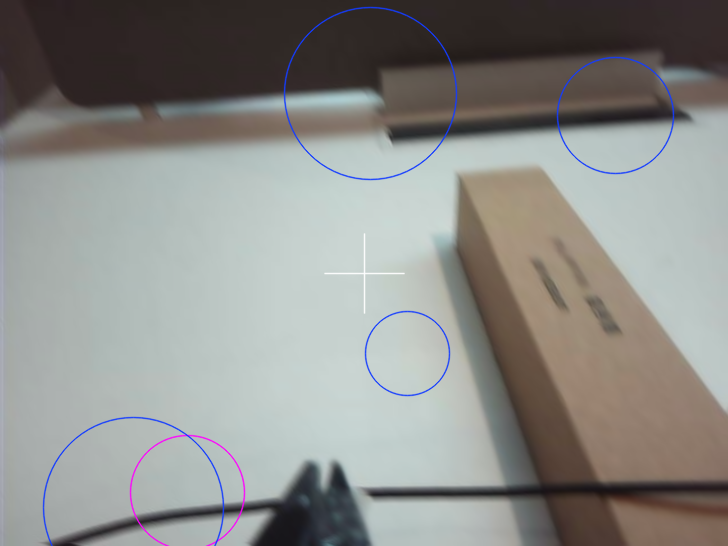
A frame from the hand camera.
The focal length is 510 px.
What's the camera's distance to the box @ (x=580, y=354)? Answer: 245 mm
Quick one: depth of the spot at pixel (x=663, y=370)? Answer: 235 mm
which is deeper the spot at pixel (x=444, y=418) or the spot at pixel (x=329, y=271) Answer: The spot at pixel (x=329, y=271)
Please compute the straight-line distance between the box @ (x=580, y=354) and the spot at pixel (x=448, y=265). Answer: 180 mm
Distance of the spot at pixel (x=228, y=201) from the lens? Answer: 516 mm
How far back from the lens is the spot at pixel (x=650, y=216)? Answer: 463 mm
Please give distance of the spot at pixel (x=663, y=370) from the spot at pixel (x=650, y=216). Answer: 273 mm
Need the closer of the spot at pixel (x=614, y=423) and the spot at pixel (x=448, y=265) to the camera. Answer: The spot at pixel (x=614, y=423)
